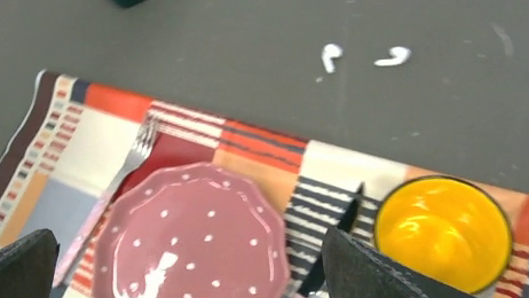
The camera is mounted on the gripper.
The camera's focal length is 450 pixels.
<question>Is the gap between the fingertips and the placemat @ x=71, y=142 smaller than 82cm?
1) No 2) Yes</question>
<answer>2) Yes</answer>
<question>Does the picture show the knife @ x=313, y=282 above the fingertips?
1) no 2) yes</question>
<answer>1) no</answer>
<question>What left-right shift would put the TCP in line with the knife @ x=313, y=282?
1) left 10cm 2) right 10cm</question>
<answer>2) right 10cm</answer>
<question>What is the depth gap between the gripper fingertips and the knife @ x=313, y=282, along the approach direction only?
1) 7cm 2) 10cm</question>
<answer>2) 10cm</answer>
